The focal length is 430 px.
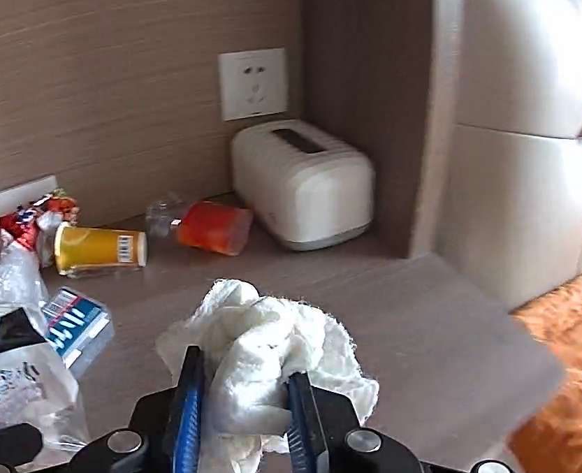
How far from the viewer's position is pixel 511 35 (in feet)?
1.590

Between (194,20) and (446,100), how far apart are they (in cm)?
28.4

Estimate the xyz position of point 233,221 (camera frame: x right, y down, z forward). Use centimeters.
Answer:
(-5.7, -1.5, 42.4)

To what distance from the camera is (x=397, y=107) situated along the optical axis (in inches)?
15.48

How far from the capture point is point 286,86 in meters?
0.525

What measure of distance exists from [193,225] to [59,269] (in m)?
0.147

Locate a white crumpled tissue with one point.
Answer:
(267, 351)

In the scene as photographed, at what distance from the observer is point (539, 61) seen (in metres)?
0.501

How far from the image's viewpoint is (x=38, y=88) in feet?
1.262

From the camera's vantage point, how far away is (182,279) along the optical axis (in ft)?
1.349

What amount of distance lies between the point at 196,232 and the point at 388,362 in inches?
8.88

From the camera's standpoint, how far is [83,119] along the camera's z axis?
428mm

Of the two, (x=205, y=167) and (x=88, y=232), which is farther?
(x=205, y=167)

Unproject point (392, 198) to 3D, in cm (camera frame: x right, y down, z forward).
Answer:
(10.6, -4.0, 43.9)

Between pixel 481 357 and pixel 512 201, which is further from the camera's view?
pixel 512 201

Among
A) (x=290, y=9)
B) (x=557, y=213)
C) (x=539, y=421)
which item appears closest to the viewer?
(x=290, y=9)

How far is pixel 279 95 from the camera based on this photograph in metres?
0.526

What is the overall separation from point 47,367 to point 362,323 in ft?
0.891
